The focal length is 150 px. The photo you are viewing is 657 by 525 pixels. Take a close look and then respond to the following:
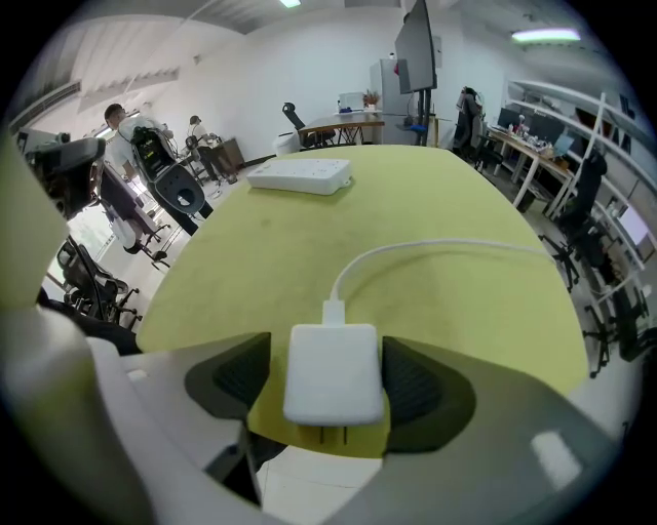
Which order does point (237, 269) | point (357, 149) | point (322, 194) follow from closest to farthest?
point (237, 269) < point (322, 194) < point (357, 149)

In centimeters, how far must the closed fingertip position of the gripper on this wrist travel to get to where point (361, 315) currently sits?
4.0

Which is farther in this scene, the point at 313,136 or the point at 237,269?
the point at 313,136

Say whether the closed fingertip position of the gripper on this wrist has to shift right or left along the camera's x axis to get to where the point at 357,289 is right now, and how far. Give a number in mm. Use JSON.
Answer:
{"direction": "right", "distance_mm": 35}

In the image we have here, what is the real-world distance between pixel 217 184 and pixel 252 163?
96.8cm

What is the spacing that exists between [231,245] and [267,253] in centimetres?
7.2

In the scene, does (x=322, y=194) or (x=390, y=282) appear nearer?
(x=390, y=282)

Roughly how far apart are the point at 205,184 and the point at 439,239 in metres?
4.650

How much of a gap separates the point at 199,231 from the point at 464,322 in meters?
0.414

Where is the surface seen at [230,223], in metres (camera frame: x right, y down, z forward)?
(-0.170, -0.067, 0.244)

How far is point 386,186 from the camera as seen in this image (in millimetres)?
238

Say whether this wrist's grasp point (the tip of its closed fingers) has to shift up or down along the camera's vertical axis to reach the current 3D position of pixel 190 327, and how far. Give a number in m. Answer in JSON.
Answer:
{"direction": "down", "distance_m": 0.023}

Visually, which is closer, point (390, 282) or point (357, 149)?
point (390, 282)

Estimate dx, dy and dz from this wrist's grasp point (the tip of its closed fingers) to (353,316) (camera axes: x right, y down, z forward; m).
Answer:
(0.029, -0.007, 0.016)

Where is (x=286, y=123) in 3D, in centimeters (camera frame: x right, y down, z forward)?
(-78.4, -270.5, 239.7)

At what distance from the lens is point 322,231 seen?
0.624ft

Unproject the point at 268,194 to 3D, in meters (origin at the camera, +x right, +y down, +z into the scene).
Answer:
(-0.114, -0.131, 0.278)

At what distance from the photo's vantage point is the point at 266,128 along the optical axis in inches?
97.84

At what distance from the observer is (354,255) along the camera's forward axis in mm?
161

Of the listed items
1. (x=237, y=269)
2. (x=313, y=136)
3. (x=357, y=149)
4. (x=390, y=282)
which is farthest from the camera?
(x=313, y=136)

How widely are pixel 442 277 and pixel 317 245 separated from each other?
136 millimetres

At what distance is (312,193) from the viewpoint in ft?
0.794

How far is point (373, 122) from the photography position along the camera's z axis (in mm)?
783

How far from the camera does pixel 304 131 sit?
0.880 m

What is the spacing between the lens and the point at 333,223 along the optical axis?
0.196 meters

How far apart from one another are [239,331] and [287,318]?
0.164ft

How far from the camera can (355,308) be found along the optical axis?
0.415ft
